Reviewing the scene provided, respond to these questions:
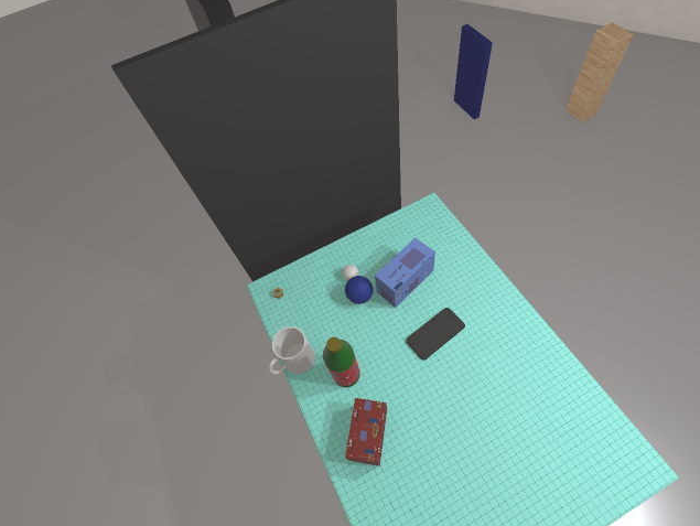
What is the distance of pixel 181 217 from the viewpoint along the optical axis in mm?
2265

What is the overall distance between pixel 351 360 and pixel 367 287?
9.21 inches

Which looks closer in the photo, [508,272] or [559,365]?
[559,365]

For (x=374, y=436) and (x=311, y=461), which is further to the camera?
(x=311, y=461)

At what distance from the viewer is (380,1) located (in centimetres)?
98.7

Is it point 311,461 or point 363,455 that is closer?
point 363,455

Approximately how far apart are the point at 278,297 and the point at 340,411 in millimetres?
350

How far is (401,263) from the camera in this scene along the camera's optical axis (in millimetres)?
1061

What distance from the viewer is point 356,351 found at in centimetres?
105.6

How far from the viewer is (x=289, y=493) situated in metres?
1.521

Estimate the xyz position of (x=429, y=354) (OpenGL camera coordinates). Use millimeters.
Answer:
(193, -222, -1022)

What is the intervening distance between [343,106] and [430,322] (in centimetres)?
63.3

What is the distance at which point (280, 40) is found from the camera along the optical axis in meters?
0.945

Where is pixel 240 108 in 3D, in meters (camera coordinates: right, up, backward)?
(-0.266, 0.377, -1.026)

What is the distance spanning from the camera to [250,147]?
1.124 meters

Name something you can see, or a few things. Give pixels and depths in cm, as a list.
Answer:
- mug [290,347]: 107.7 cm
- box [366,431]: 89.2 cm
- phone [435,333]: 104.7 cm

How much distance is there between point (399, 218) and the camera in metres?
1.251

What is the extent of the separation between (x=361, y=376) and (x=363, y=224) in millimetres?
751
